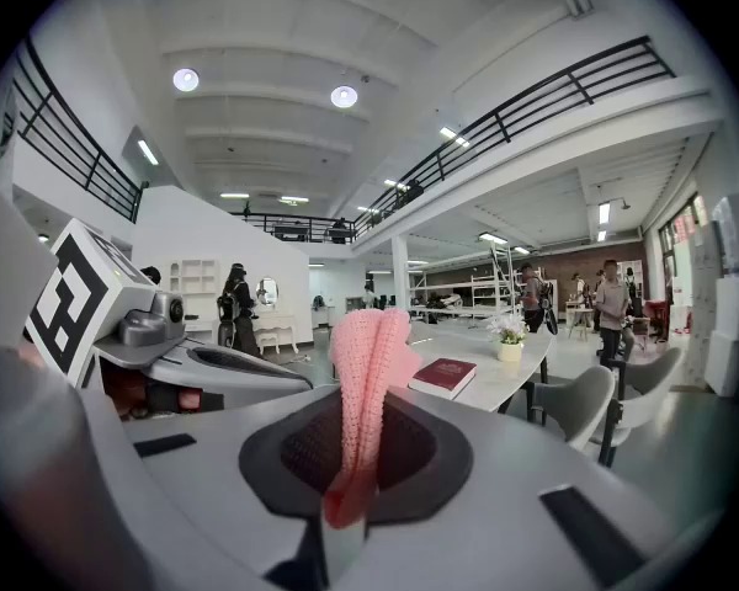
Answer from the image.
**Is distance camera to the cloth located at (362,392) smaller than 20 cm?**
Yes

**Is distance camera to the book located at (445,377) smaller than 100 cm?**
Yes

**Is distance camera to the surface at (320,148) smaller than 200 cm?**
No

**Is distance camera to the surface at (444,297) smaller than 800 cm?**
Yes

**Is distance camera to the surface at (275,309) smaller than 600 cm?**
Yes

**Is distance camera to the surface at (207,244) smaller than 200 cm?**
No

